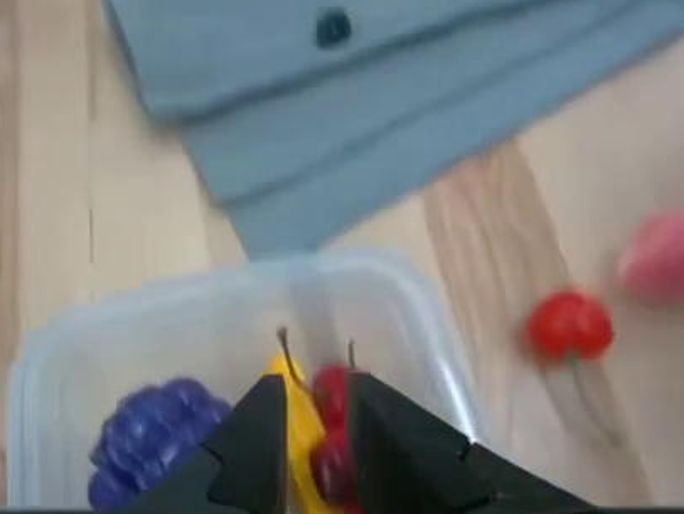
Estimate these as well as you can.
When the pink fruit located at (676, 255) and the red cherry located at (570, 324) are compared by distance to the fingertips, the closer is the red cherry.
